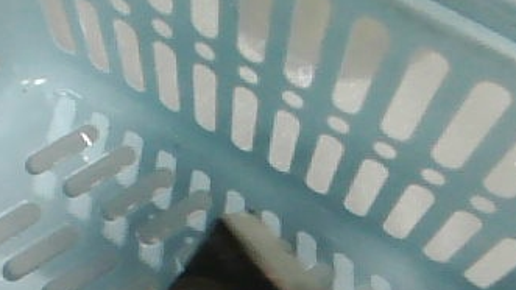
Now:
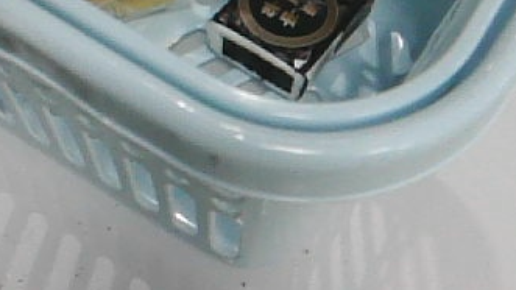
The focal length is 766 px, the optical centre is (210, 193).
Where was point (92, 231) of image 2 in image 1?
out of view
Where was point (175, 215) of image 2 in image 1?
out of view
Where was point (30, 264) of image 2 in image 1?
out of view
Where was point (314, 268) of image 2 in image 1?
out of view
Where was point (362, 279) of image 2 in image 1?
out of view
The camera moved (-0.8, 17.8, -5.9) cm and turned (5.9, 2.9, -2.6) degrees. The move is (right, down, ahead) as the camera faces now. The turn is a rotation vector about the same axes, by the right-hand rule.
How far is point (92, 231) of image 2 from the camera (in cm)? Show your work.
In image 1: out of view, so can't triangulate
Estimated depth: about 35.1 cm
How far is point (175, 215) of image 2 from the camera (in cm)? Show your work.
In image 1: out of view, so can't triangulate
Estimated depth: about 32.3 cm
